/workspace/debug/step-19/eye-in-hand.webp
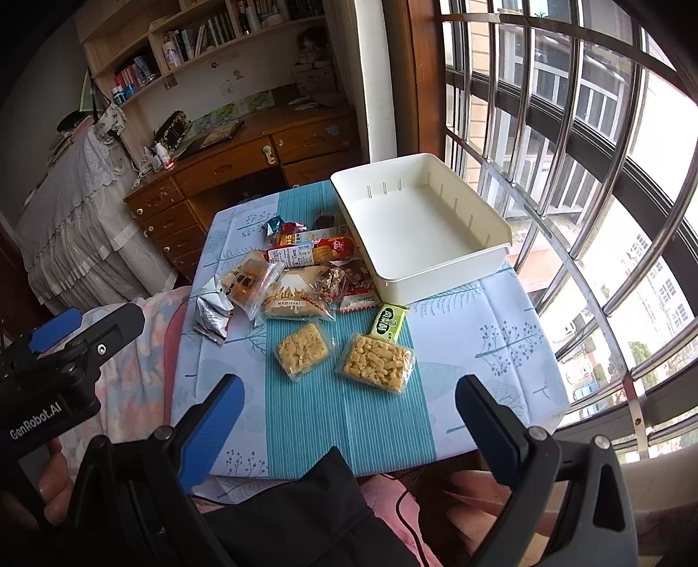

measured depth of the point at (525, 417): 29.2 cm
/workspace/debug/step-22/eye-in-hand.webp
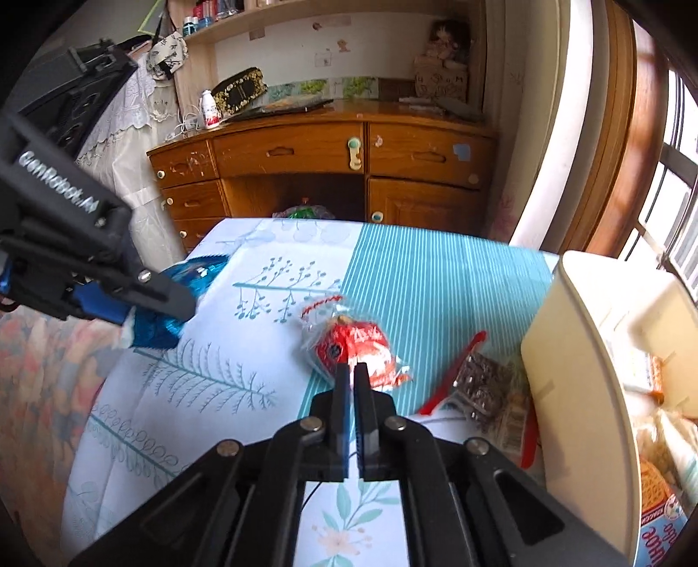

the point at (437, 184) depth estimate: 65.0 cm
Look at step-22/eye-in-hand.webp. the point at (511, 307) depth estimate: 21.7 cm
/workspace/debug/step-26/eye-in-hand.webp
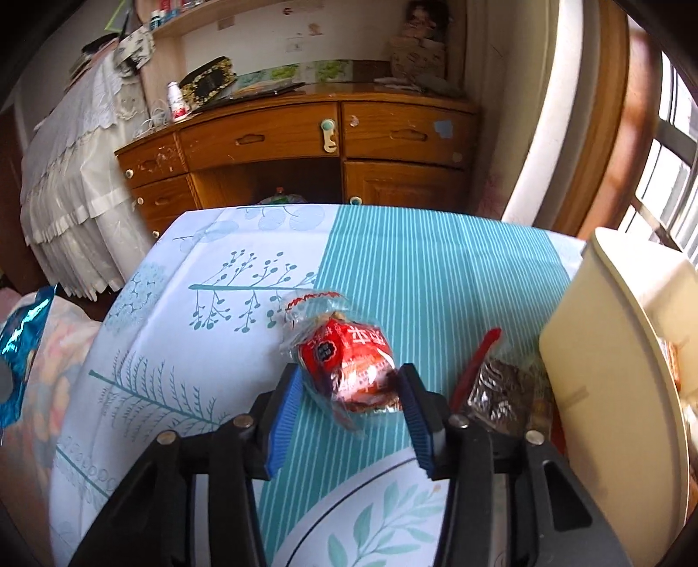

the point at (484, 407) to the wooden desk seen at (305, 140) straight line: 68.2 cm
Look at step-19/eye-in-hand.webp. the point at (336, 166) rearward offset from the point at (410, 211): 51.1 cm
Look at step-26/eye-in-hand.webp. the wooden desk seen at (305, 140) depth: 58.4 cm
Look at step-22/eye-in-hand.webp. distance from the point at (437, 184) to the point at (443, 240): 46.3 cm
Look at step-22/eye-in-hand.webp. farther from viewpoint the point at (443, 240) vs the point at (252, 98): the point at (252, 98)
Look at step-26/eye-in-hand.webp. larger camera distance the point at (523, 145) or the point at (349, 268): the point at (523, 145)
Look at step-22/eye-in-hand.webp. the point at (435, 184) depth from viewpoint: 65.2 cm
